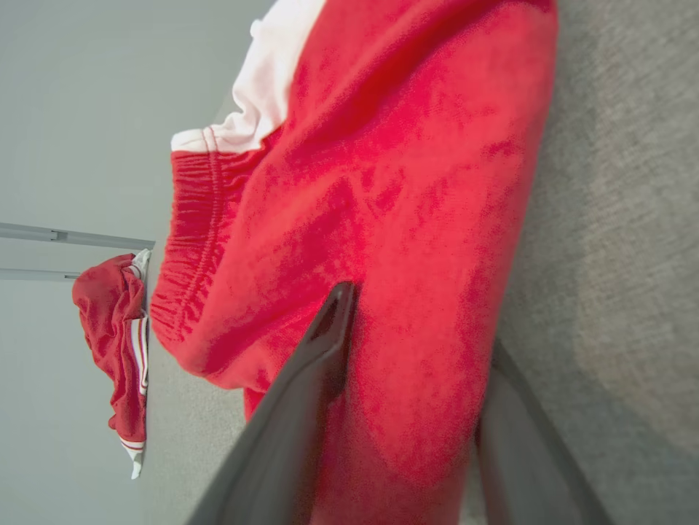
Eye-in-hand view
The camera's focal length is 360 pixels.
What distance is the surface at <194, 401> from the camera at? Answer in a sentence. The surface at <194, 401> sits about 28.0 centimetres away.
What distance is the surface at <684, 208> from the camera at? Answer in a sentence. The surface at <684, 208> sits about 6.0 centimetres away.
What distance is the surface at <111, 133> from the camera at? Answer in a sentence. The surface at <111, 133> sits about 71.1 centimetres away.
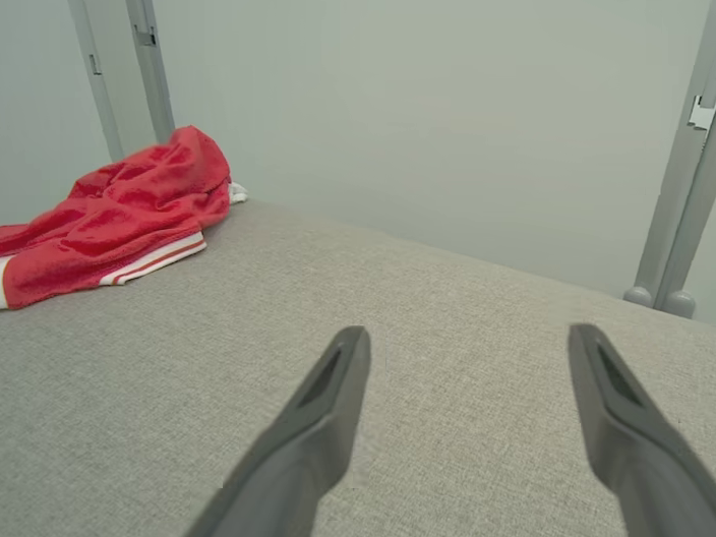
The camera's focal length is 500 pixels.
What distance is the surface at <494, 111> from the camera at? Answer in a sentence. The surface at <494, 111> sits about 68.0 centimetres away.
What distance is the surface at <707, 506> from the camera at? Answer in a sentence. The surface at <707, 506> sits about 5.6 centimetres away.
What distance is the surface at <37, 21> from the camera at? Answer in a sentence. The surface at <37, 21> sits about 88.4 centimetres away.
